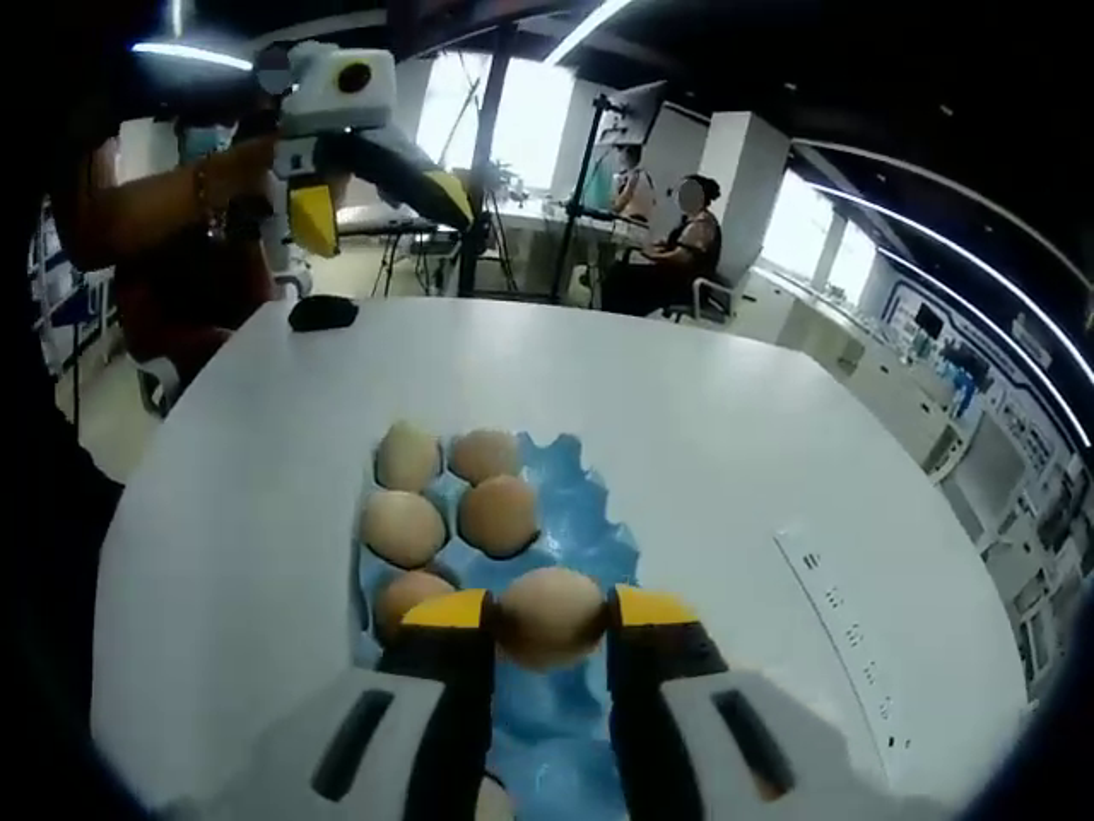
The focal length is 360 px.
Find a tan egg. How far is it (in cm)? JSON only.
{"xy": [499, 525], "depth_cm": 16.7}
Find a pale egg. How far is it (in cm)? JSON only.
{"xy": [404, 531], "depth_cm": 15.2}
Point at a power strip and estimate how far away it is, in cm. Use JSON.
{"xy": [814, 568], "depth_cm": 22.7}
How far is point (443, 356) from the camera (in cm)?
36.8
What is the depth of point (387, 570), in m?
0.14
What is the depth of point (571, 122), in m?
3.02
